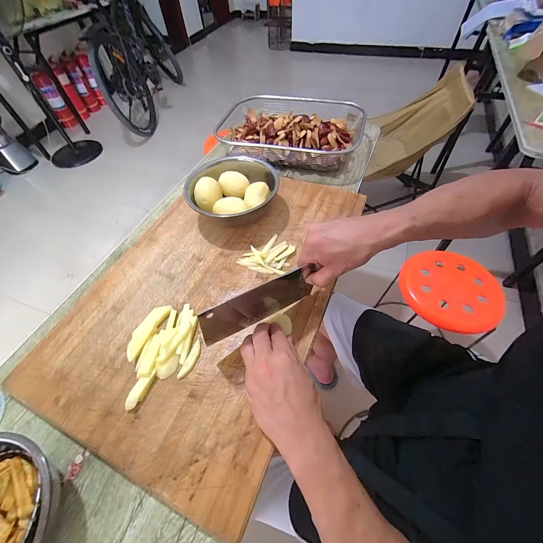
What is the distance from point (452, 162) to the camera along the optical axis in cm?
209.0

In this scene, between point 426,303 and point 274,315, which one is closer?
point 274,315

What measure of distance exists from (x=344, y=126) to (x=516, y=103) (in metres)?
0.59

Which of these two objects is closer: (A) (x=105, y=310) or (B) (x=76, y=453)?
(B) (x=76, y=453)

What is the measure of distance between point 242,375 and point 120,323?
0.729 feet

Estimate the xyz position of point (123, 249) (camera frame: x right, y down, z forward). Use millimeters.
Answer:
(-307, -45, 542)

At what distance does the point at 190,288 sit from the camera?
45.5cm

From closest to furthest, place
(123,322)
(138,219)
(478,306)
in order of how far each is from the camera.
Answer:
1. (123,322)
2. (478,306)
3. (138,219)

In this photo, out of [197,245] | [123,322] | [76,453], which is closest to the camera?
[76,453]

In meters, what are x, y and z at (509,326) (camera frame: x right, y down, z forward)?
(0.989, 0.231, 1.087)

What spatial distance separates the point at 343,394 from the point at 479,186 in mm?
896

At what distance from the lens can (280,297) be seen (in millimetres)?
425

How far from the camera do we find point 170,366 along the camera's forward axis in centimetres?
36.9

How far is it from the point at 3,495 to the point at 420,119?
1.82 meters

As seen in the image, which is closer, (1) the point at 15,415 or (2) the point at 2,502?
(2) the point at 2,502

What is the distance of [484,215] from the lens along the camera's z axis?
331 mm

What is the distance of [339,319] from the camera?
64.8cm

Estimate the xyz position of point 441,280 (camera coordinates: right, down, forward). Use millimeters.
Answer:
(516, 27, 797)

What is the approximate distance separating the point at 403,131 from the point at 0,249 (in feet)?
8.43

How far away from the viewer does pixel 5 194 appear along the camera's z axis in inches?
79.46

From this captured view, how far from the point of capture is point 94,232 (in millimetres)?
1622

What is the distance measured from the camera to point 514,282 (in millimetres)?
1245

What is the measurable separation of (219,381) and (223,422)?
50mm
